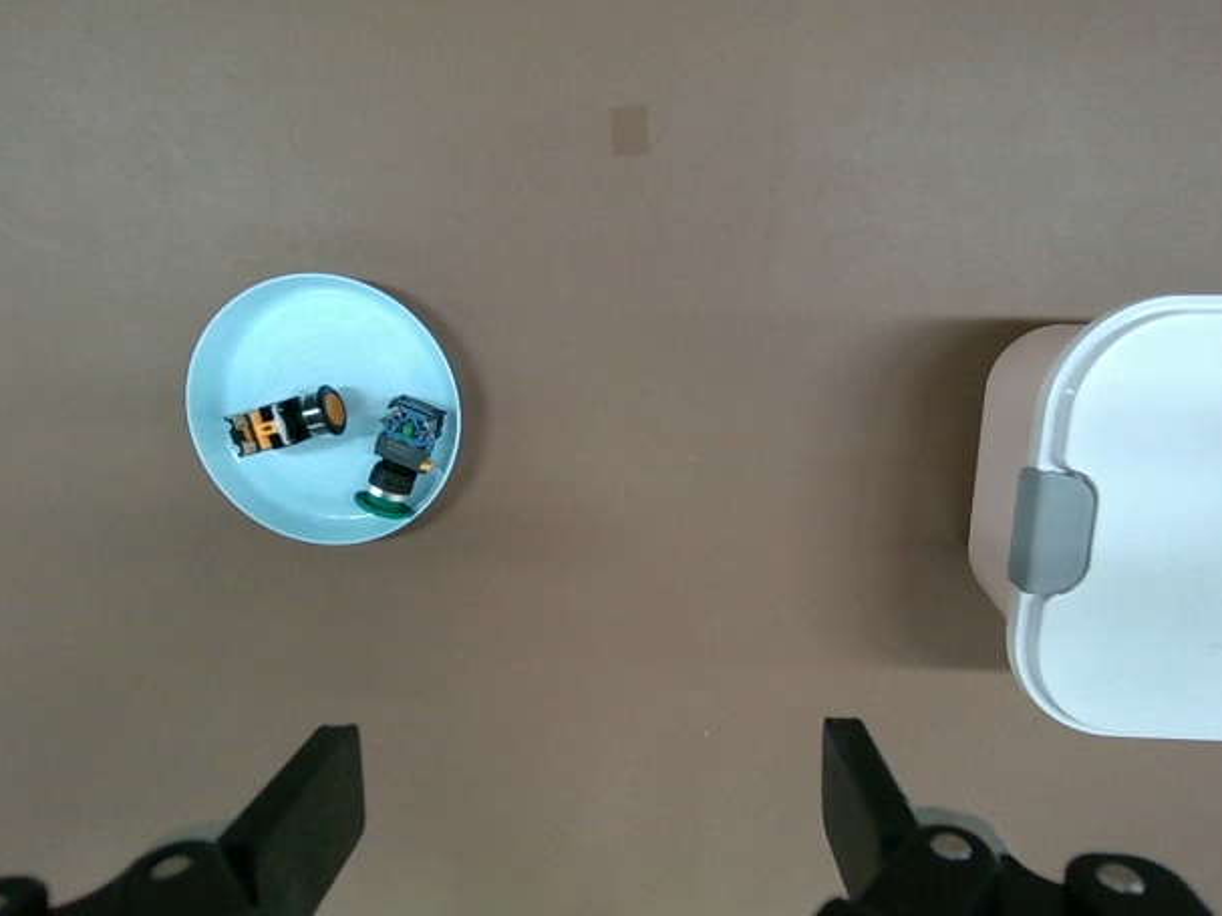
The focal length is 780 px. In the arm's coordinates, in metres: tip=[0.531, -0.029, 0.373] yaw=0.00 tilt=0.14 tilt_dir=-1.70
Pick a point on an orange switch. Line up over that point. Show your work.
Orange switch: at (286, 421)
Going straight down, the gripper lands at: (641, 407)
Error right in the image ≈ -0.229 m
Error up in the image ≈ 0.001 m
Image right, in the arm's axes = (cos(yaw), sin(yaw)) = (cos(0.00), sin(0.00)) = (1.000, 0.000)
Image up, in the arm's axes = (-sin(yaw), cos(yaw)) = (0.000, 1.000)
Move = error right × image right + error up × image up = -0.229 × (1.000, 0.000) + 0.001 × (0.000, 1.000) = (-0.229, 0.001) m
New position = tip + move = (0.531, -0.029) + (-0.229, 0.001) = (0.302, -0.028) m
Length of the move = √((-0.229)² + 0.001²) = 0.229 m
Lined up to begin with (within 0.02 m)? 0.229 ≥ 0.02, so no
